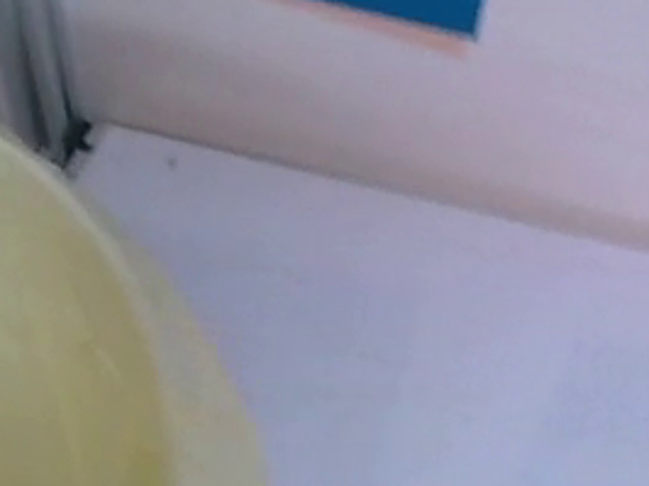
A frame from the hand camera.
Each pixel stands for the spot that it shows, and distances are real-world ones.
The distance separating point (589, 333) and point (318, 201) is roughly 19 cm.
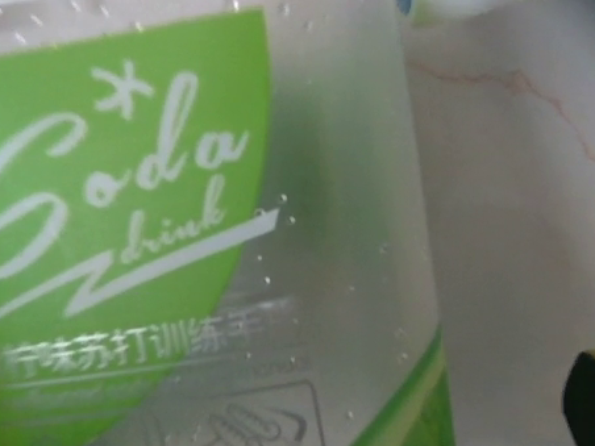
The distance separating point (491, 173) and point (575, 50) is roughly 3 cm.
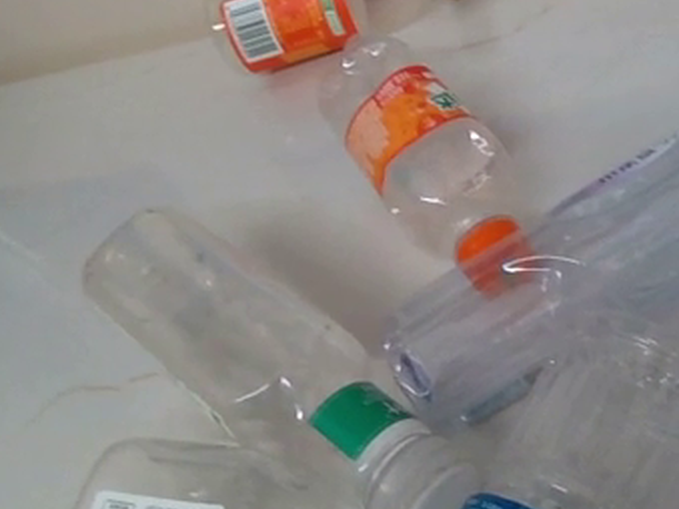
The distance separating point (9, 485) and point (435, 147) is roughly 27 cm.
